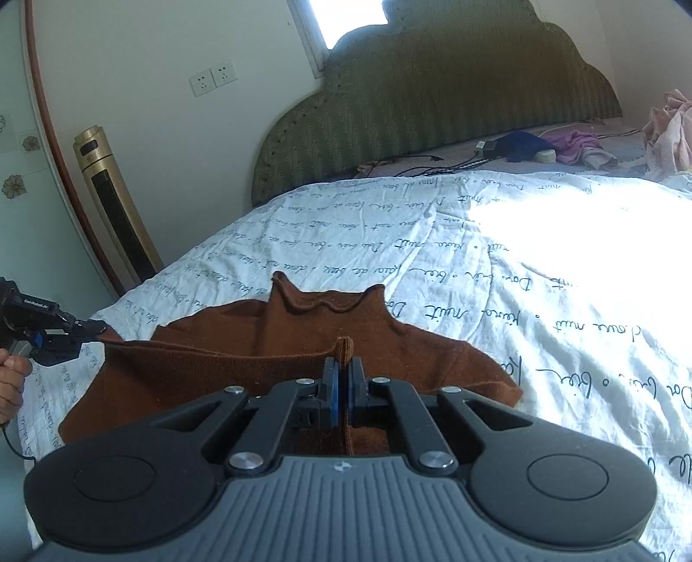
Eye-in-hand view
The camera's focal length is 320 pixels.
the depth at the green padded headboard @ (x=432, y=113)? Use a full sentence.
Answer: From where the picture was taken, the green padded headboard @ (x=432, y=113) is about 111.4cm away.
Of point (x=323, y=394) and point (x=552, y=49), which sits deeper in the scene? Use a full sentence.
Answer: Of point (x=323, y=394) and point (x=552, y=49), the one with the larger depth is point (x=552, y=49).
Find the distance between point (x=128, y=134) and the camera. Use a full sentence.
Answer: Point (x=128, y=134) sits 96.5cm from the camera.
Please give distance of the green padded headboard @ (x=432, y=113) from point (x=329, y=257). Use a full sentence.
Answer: The real-world distance between the green padded headboard @ (x=432, y=113) and point (x=329, y=257) is approximately 97.6cm.
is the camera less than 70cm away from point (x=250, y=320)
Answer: yes
